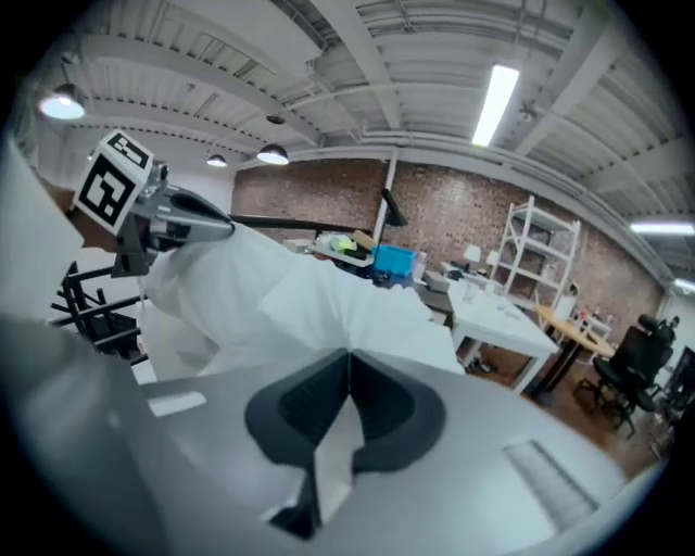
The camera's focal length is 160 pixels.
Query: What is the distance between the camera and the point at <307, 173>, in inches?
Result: 138.0 inches from the camera.
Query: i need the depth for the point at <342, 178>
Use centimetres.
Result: Roughly 315.8 centimetres.
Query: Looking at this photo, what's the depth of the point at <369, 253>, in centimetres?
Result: 127.8 centimetres or so.
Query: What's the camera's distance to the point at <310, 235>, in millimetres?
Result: It's roughly 3727 millimetres from the lens.
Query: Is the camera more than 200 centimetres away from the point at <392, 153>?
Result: Yes.
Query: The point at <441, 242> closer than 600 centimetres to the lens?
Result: Yes.
